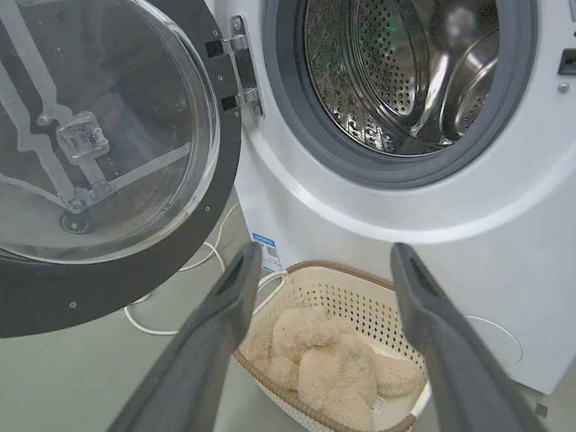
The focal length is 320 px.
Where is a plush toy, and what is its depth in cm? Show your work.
Pixel: (326, 365)
Edges: (273, 326), (376, 395)
Size in pixels = sqrt((376 - 273)**2 + (395 - 326)**2) = 124 px
Actual size ~ 19.7 cm
Distance from the camera = focal length * actual size / size in pixels = 320 * 19.7 / 124 = 50.8 cm
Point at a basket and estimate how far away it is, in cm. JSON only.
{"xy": [354, 296], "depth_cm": 58.9}
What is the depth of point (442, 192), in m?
0.415
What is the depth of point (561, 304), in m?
0.380
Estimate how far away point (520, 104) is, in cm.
31.7
